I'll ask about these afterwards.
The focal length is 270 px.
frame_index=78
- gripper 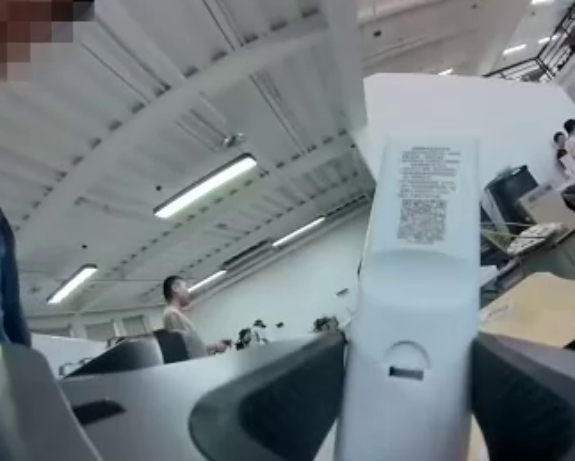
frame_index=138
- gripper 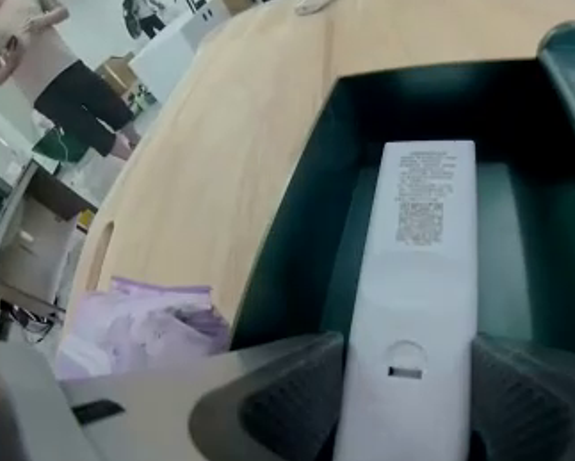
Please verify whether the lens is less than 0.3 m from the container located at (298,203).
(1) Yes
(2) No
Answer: 1
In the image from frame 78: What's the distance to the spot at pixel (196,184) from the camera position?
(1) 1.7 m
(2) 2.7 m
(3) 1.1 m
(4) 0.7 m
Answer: 2
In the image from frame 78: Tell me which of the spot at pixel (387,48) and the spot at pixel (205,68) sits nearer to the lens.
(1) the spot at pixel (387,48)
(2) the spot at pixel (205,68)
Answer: 2
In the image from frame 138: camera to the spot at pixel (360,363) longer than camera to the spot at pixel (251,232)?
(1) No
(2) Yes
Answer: 1
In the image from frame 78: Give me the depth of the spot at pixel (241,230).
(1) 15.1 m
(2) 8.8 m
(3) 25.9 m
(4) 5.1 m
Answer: 4
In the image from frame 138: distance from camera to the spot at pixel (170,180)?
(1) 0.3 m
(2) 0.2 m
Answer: 1
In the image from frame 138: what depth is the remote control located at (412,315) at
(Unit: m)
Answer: 0.1 m
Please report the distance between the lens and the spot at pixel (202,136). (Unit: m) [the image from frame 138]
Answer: 0.3 m
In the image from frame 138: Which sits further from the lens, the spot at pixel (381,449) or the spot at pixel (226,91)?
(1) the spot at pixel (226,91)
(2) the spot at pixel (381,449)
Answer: 1
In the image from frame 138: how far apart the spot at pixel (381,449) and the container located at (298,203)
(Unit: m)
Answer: 0.1 m
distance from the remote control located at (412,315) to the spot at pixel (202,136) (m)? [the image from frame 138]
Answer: 0.3 m
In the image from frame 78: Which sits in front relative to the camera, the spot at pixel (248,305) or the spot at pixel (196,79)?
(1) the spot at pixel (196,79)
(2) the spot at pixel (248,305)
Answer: 1
